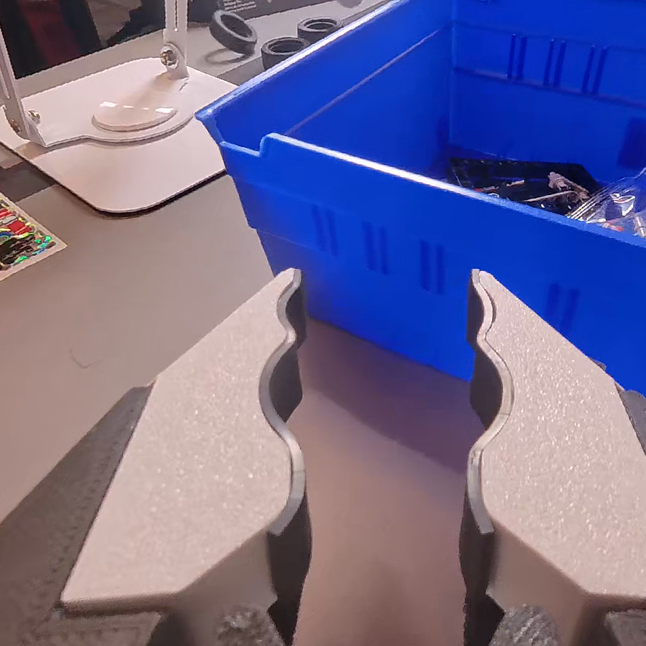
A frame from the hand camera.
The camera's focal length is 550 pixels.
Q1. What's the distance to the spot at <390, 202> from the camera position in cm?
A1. 18.0

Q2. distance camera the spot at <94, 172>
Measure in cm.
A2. 39.5

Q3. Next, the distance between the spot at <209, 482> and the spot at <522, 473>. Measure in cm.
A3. 4.4

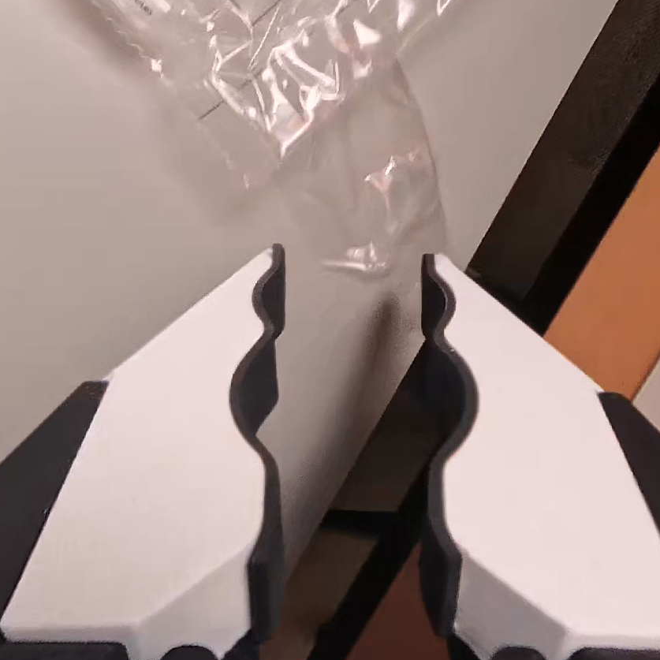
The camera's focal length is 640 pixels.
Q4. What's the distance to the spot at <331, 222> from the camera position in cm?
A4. 16.2

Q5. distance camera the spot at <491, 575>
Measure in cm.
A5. 6.8

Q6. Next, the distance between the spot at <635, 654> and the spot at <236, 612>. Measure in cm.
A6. 4.1

